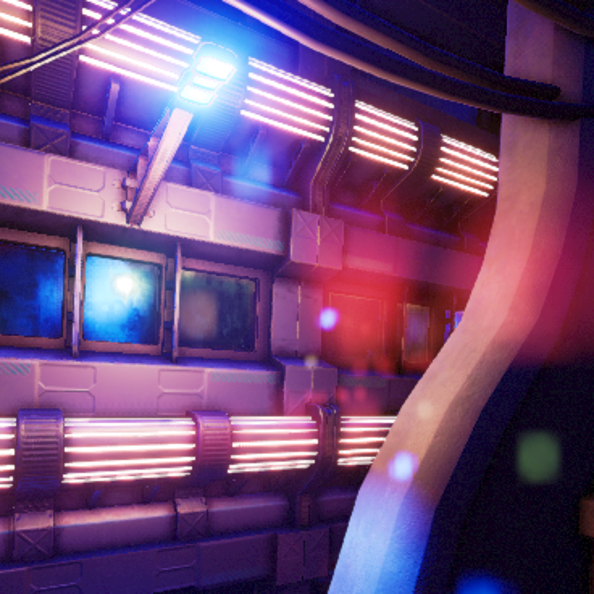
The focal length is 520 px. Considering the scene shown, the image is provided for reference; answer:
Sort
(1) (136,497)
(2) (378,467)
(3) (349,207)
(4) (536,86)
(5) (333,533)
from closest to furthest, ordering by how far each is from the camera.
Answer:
1. (2) (378,467)
2. (4) (536,86)
3. (1) (136,497)
4. (5) (333,533)
5. (3) (349,207)

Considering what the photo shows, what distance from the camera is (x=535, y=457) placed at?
17.8 ft

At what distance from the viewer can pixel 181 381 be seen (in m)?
6.90

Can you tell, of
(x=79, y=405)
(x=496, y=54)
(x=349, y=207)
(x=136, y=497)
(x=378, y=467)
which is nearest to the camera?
(x=378, y=467)

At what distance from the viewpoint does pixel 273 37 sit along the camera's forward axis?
831 cm

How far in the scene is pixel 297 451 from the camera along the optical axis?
693 cm

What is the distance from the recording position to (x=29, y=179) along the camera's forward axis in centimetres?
649

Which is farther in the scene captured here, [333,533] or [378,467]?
[333,533]

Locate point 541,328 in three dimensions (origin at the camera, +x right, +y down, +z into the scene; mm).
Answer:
(2636, 348, 5290)

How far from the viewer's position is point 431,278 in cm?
904

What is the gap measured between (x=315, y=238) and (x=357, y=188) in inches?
62.7

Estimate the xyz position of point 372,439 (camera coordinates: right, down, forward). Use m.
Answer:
(1.14, 2.17, 7.45)

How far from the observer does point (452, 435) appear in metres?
4.74

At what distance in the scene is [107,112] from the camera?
7.02 meters

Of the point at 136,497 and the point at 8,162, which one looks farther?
the point at 136,497

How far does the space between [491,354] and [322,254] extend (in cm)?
342

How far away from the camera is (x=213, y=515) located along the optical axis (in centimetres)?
712

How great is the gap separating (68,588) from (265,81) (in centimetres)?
673

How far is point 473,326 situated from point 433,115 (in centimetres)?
506

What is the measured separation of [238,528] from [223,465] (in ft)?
4.99

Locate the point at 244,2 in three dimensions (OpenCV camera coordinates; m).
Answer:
(-0.33, -2.02, 4.12)

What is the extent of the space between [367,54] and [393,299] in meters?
5.20

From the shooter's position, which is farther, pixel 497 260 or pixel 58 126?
pixel 58 126
